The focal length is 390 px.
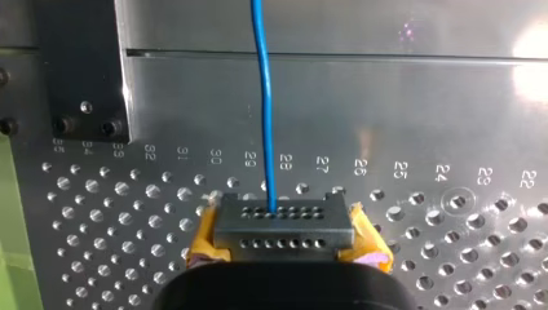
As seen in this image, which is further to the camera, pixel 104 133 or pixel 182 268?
pixel 182 268

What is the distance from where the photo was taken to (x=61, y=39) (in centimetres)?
21.1

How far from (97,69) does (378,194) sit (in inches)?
6.55

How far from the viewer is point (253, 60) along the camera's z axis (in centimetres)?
19.8

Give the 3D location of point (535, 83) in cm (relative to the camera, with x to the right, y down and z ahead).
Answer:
(11.8, -3.8, 17.7)

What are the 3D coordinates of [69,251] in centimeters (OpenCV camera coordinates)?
(-13.7, 5.7, 26.0)

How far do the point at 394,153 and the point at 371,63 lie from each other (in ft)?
0.152

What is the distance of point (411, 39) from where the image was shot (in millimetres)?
181

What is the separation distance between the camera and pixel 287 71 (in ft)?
0.645

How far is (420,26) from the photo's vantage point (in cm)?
17.9

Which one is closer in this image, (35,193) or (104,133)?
(104,133)

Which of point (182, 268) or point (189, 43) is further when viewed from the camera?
point (182, 268)

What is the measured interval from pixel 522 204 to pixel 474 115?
0.172 feet

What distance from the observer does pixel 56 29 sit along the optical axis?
210 millimetres

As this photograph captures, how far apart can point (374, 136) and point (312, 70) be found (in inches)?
1.81

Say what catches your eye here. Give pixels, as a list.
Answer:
- grey perforated block [284,218]

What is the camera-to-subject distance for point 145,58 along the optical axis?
0.686ft

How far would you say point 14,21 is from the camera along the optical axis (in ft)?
0.711
